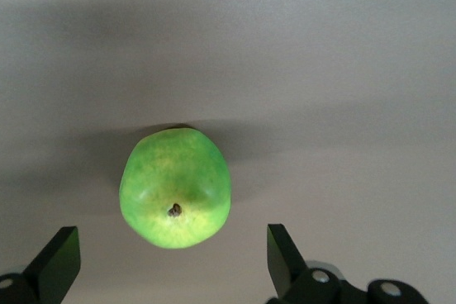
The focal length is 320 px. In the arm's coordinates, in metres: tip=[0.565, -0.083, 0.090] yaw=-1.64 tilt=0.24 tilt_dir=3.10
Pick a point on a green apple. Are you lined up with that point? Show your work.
Green apple: pixel (174, 191)
Going straight down, the gripper lands at: (175, 193)
Offset right in the picture ≈ -0.001 m
Offset up in the picture ≈ 0.001 m
Picture right, in the arm's axes = (cos(yaw), sin(yaw)) = (cos(-1.64), sin(-1.64)) = (-0.069, -0.998)
Picture up, in the arm's axes = (-sin(yaw), cos(yaw)) = (0.998, -0.069)
Move = offset right · picture right + offset up · picture up = -0.001 · (-0.069, -0.998) + 0.001 · (0.998, -0.069) = (0.001, 0.001) m
Goal = tip + move = (0.565, -0.083) + (0.001, 0.001) = (0.566, -0.082) m
Distance to move = √(0.001² + 0.001²) = 0.001 m
Lined up (within 0.02 m)? 0.001 < 0.02, so yes
